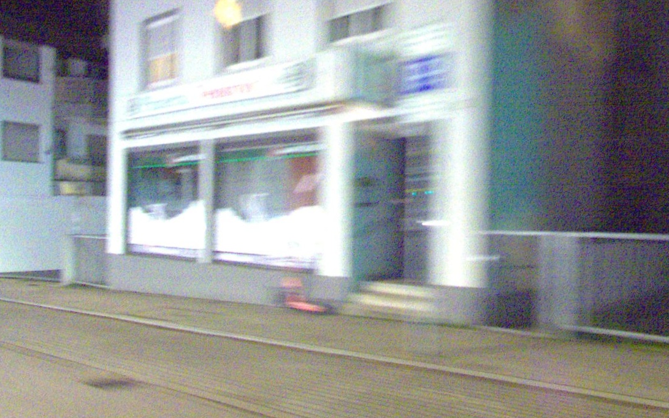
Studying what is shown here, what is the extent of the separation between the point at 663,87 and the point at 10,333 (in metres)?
15.9

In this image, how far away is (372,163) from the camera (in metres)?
10.8

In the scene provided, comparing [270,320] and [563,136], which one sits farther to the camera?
[563,136]

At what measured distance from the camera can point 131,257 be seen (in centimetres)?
1518

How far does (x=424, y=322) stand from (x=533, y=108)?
390cm

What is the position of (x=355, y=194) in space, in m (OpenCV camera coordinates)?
(0.38, -0.23, 10.38)

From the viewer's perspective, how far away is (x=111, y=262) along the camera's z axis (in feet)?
60.6

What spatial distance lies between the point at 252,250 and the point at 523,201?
5384 millimetres

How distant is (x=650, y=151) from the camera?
557 inches

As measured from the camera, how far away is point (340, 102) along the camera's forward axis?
10341 millimetres

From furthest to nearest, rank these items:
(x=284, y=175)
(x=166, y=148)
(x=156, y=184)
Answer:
(x=156, y=184)
(x=166, y=148)
(x=284, y=175)

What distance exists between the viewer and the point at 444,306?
29.4 feet

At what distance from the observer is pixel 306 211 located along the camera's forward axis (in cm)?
1120

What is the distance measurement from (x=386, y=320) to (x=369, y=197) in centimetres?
219

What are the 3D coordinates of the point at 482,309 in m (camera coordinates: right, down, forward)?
(2.13, 1.40, 8.61)

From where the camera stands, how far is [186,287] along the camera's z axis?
13488 millimetres

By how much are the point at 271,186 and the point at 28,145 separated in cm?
1508

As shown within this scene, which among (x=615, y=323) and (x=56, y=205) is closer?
(x=615, y=323)

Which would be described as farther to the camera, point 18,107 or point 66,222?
point 66,222

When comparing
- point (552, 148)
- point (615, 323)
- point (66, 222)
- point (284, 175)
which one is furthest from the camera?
point (66, 222)

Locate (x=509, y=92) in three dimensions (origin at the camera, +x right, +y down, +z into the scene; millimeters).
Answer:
(2700, -1735, 9330)

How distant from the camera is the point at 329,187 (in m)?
10.6

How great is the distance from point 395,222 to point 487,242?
2.77 m
